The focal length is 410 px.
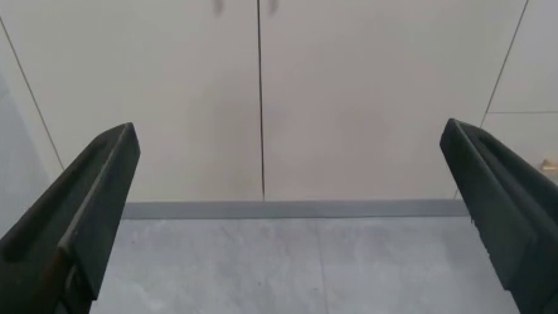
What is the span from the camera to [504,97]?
750 millimetres

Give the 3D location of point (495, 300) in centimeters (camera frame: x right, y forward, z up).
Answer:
(43.8, 85.1, -29.1)

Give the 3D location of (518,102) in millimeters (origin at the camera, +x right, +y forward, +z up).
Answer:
(431, 757, 98)

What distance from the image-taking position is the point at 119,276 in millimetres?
893

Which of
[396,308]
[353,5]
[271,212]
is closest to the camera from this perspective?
[353,5]

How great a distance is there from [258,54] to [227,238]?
47.6 centimetres

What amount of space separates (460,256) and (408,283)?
0.14 m

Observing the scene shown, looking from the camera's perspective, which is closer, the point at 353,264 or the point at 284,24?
the point at 284,24

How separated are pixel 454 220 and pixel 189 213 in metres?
0.64

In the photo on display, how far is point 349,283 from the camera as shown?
88.6 cm

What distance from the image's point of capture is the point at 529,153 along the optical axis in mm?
836

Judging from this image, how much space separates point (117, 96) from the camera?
0.72m

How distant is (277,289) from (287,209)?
0.20 metres

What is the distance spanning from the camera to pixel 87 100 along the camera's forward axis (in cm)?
72.7

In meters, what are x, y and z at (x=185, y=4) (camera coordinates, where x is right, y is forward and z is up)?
(-0.143, 0.622, 0.233)

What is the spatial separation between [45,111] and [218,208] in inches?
17.09

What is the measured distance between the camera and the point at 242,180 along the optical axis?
2.856ft

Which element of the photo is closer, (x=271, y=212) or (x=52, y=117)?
(x=52, y=117)

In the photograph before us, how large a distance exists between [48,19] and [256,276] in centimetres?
63.0

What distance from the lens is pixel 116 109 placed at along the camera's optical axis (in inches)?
29.17

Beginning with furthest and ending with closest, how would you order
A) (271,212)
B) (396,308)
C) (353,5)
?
(271,212), (396,308), (353,5)

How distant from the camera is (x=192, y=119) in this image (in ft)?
2.50

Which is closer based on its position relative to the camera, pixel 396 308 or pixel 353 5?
pixel 353 5
